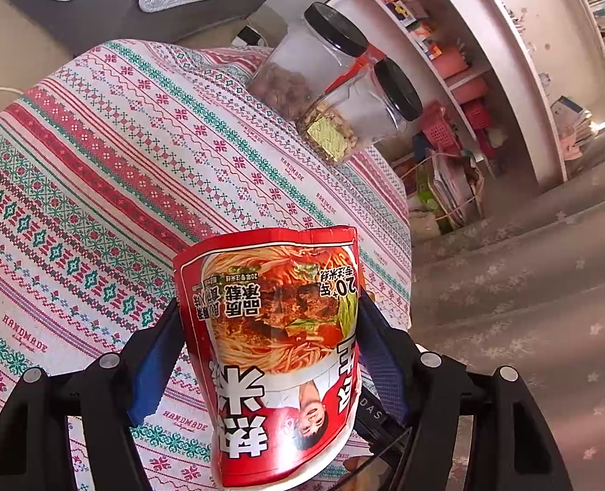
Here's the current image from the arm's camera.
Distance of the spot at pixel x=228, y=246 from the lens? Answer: Seen from the camera, the spot at pixel x=228, y=246 lies at a depth of 0.093 m.
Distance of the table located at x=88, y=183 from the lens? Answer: Seen from the camera, the table located at x=88, y=183 lies at a depth of 0.185 m.
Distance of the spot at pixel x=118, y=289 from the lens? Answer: Seen from the camera, the spot at pixel x=118, y=289 lies at a depth of 0.188 m.
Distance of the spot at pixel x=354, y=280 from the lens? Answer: Seen from the camera, the spot at pixel x=354, y=280 lies at a depth of 0.110 m.
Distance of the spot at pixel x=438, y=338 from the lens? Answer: Seen from the camera, the spot at pixel x=438, y=338 lies at a depth of 0.763 m.
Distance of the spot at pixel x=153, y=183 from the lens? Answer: Seen from the camera, the spot at pixel x=153, y=183 lies at a depth of 0.231 m.
